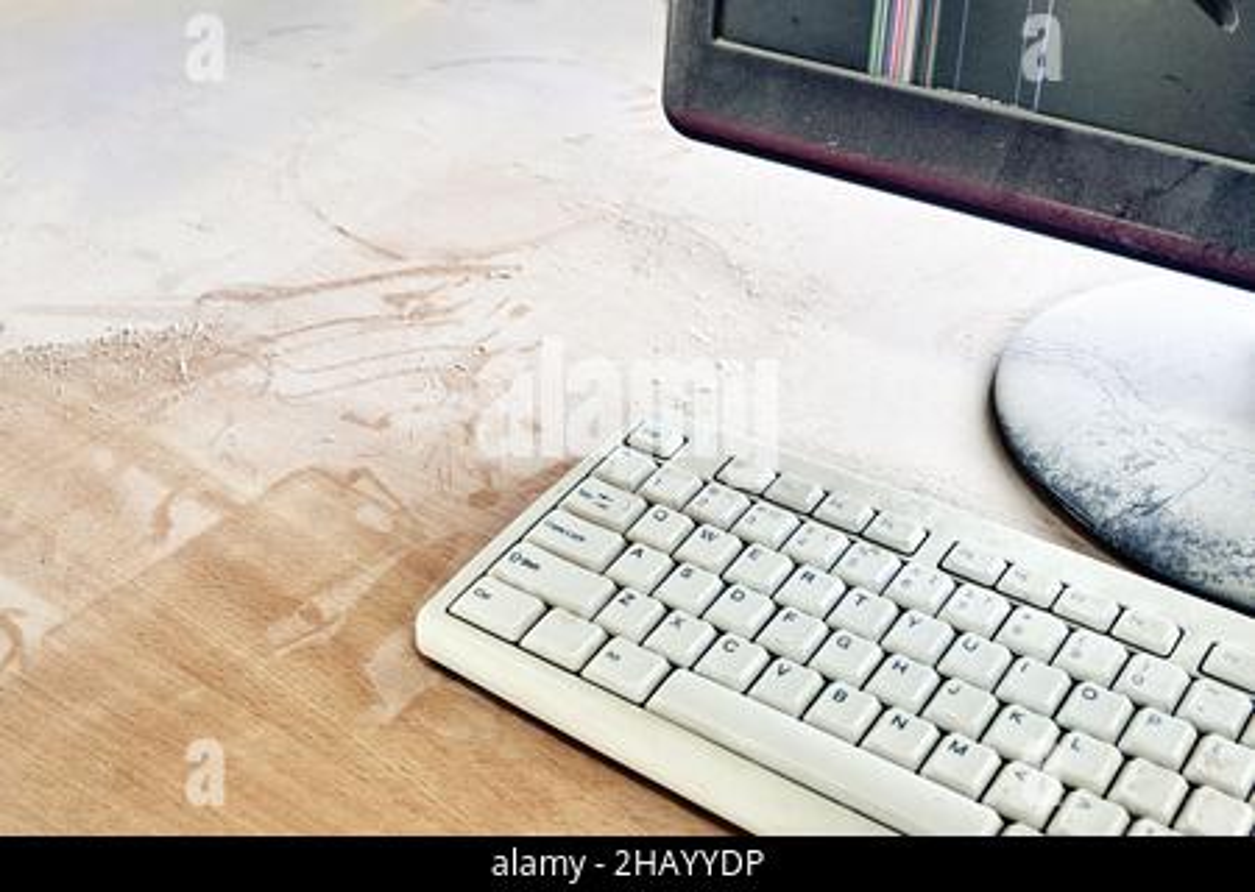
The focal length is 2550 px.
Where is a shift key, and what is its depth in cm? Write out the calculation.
Pixel: (553, 581)
Endpoints: (497, 561), (606, 600)
Span in the image = √((606 − 497)² + (600 − 561)²) = 116 px
Actual span ≈ 3.9 cm
Distance from the camera = focal length × actual span ÷ span in the image = 2550 × 3.9 ÷ 116 = 85.7 cm
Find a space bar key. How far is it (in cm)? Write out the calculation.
Pixel: (821, 759)
Endpoints: (659, 689), (991, 834)
Span in the image = √((991 − 659)² + (834 − 689)²) = 362 px
Actual span ≈ 11.2 cm
Distance from the camera = focal length × actual span ÷ span in the image = 2550 × 11.2 ÷ 362 = 78.9 cm
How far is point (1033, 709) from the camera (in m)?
0.799
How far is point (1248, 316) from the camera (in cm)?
102.6
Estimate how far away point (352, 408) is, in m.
0.985
